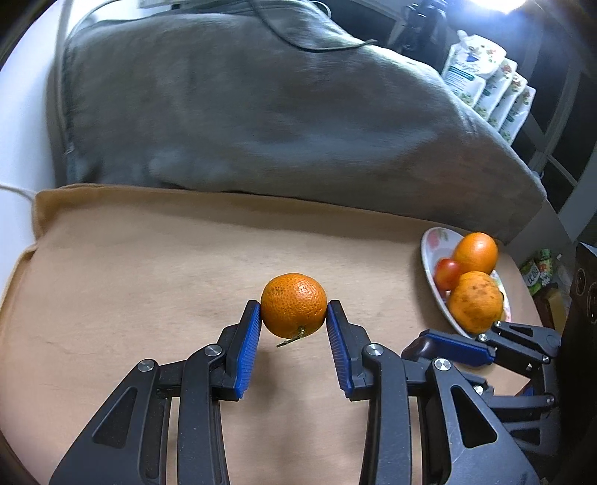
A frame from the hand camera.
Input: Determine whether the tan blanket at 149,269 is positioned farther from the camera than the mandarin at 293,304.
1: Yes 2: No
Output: 1
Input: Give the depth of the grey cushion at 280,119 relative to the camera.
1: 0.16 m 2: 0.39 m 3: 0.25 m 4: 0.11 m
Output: 1
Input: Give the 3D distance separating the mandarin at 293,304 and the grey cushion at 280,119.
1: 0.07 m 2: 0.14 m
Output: 2
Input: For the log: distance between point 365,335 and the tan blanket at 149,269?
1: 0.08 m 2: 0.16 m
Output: 2
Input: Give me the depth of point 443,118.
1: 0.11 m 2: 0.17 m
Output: 2
